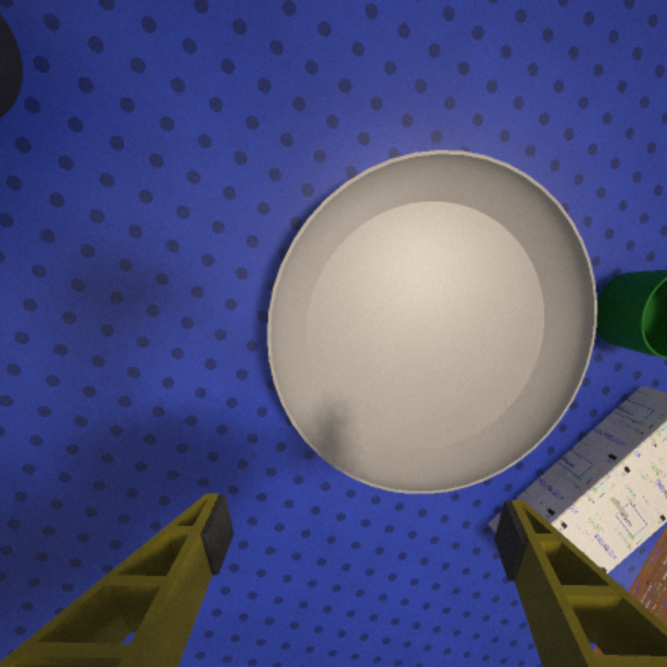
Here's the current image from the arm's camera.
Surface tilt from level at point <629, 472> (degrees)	0
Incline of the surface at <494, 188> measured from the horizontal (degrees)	44
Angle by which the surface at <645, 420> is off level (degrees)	90
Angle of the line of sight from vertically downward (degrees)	10
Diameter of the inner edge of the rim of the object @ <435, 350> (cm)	19
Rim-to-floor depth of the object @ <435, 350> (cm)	2
